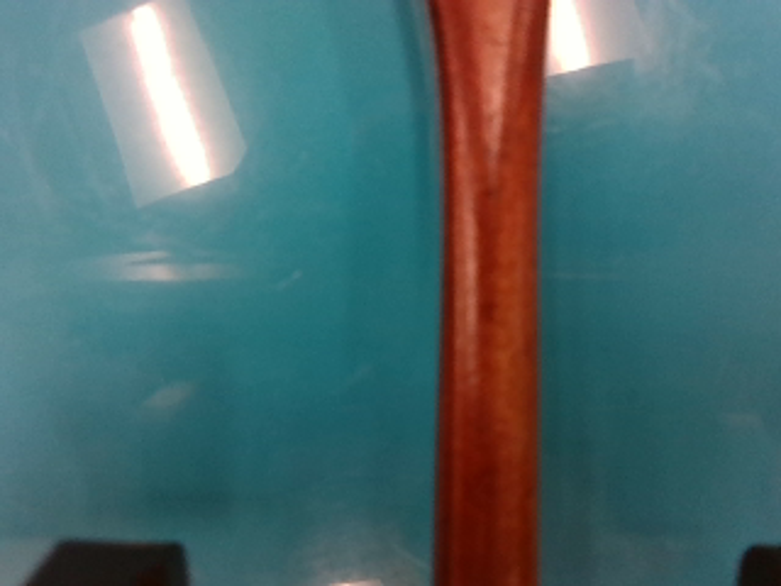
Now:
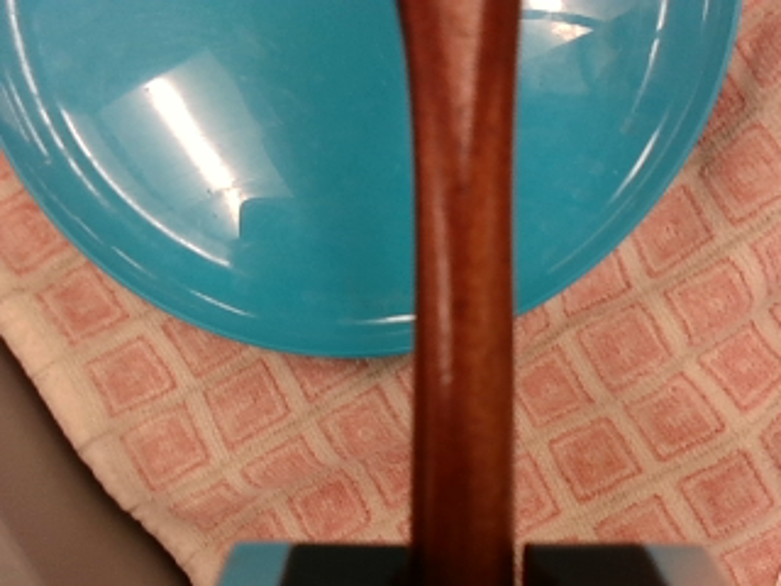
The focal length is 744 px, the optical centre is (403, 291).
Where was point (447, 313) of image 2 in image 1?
moved
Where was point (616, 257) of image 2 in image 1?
out of view
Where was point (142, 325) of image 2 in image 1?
out of view
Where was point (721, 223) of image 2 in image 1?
out of view
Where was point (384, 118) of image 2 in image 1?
[352, 251]
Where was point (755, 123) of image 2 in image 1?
out of view
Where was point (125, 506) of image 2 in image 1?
out of view
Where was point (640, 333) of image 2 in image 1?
out of view
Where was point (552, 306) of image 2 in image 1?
out of view
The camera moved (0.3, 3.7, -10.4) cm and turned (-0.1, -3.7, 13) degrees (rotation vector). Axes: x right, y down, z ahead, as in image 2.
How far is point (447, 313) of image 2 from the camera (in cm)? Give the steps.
Same point in image 1: it moved, so can't triangulate
Depth by eye ≈ 8.1 cm
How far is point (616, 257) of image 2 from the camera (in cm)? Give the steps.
Same point in image 1: out of view, so can't triangulate
Depth by eye ≈ 18.3 cm
